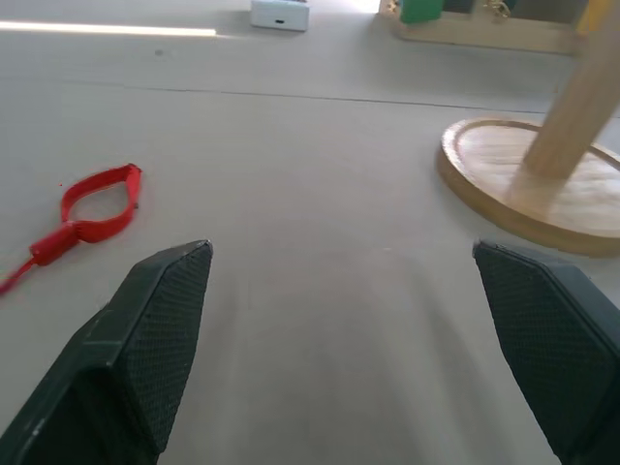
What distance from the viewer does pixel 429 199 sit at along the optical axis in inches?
7.95

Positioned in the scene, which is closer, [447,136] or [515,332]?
[515,332]

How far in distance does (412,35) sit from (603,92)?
0.944ft

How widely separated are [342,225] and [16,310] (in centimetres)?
12.9

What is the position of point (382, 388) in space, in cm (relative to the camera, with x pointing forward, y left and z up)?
(12.0, -2.3, -4.9)

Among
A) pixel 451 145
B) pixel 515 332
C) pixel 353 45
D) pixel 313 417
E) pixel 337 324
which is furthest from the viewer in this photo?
pixel 353 45

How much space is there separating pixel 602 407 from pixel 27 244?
0.603ft

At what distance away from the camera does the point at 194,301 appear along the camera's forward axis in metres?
0.088

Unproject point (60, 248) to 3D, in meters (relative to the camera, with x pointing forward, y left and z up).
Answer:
(0.147, 0.097, -0.006)

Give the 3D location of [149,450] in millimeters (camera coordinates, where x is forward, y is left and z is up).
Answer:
(67, 29, -39)

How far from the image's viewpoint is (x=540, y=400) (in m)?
0.072

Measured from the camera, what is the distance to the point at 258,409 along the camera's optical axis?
110 mm

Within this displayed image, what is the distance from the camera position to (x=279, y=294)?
0.470 feet

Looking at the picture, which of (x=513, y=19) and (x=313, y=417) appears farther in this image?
(x=513, y=19)

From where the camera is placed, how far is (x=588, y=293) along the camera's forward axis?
0.219ft

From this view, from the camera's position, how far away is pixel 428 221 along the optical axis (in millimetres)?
187

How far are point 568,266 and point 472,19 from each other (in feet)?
1.520

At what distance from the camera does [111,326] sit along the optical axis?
0.200 feet

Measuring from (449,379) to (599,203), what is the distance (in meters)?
0.145

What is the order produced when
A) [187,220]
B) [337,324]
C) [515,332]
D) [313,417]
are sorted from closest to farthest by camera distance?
1. [515,332]
2. [313,417]
3. [337,324]
4. [187,220]

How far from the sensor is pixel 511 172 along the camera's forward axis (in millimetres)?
213

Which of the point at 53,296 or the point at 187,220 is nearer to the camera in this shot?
the point at 53,296
